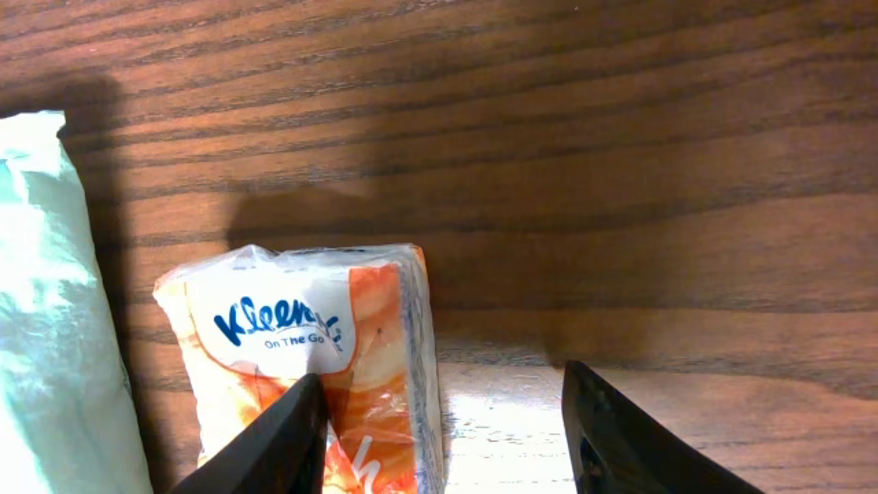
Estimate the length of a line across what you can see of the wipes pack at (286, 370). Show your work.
True span ≈ 5.5 cm
Endpoints: (188, 373), (434, 366)
Span in the image = √((434 − 188)² + (373 − 366)²) = 246 px
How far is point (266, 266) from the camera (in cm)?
9.1
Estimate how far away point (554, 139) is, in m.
0.097
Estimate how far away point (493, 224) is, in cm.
10.2
